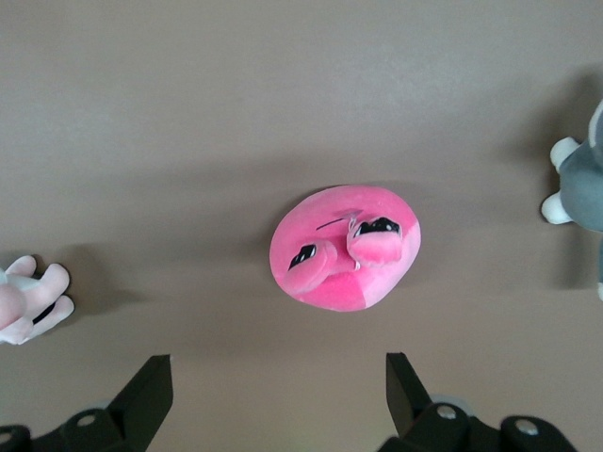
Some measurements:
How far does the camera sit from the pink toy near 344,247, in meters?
0.371
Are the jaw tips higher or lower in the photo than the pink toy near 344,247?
lower
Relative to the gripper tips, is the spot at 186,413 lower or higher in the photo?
lower
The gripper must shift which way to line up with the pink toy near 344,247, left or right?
right
